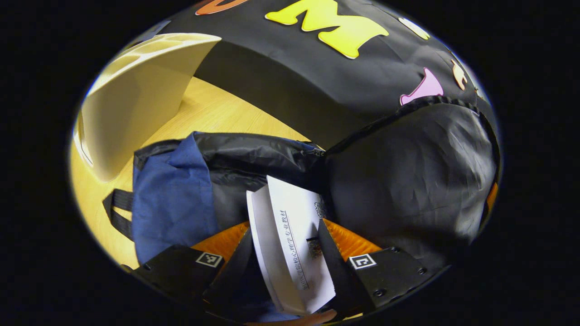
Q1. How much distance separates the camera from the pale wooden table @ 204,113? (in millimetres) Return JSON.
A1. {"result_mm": 256}

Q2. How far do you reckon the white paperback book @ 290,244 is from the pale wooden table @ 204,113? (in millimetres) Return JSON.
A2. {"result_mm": 316}

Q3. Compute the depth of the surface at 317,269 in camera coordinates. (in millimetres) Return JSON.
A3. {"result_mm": 99}

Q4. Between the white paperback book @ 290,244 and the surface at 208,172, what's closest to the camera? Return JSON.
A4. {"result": "white paperback book @ 290,244"}

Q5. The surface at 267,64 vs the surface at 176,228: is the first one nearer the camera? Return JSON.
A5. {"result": false}

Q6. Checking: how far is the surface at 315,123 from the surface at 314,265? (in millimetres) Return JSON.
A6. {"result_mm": 463}

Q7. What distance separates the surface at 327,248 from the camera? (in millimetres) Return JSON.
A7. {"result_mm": 99}

